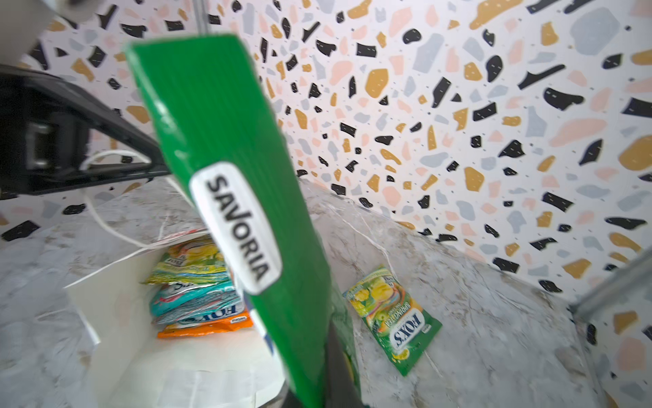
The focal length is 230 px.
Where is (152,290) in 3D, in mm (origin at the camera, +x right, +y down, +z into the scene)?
(-265, 131, 360)

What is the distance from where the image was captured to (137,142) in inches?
6.39

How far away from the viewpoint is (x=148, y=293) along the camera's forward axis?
0.352 meters

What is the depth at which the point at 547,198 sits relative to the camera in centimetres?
49.2

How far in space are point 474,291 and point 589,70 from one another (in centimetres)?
43.9

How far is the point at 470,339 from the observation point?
0.446 metres

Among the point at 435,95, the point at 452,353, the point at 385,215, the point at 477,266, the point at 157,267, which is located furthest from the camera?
the point at 385,215

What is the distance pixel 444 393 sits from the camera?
0.374m

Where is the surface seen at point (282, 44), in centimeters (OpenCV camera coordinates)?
(-10.7, -41.0, 63.2)

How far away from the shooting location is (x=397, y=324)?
43.0 cm

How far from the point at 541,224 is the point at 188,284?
0.735 meters

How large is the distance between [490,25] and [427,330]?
54.9 cm

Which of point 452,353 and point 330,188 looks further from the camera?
point 330,188

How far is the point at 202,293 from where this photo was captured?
36.7 centimetres

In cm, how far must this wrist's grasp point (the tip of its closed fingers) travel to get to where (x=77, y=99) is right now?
19.9

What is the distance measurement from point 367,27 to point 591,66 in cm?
40.7

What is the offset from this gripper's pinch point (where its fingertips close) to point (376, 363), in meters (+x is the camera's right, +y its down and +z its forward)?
(0.098, 0.212, 0.302)

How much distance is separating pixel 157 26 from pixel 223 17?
0.589 ft

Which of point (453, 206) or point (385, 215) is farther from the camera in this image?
point (385, 215)

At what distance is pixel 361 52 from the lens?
546 millimetres

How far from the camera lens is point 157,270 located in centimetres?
36.0

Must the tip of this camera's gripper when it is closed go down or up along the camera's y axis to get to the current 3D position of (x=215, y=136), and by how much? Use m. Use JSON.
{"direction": "up", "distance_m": 0.064}

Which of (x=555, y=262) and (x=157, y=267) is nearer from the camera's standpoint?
(x=157, y=267)

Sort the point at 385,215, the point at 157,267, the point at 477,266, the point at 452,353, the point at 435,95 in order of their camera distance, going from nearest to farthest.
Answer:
1. the point at 157,267
2. the point at 452,353
3. the point at 435,95
4. the point at 477,266
5. the point at 385,215

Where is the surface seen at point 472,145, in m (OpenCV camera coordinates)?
(0.345, -0.122, 0.520)

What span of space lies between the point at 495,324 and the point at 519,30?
0.531m

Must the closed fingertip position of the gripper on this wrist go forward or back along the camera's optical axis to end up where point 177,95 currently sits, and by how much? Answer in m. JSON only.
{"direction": "back", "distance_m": 0.050}
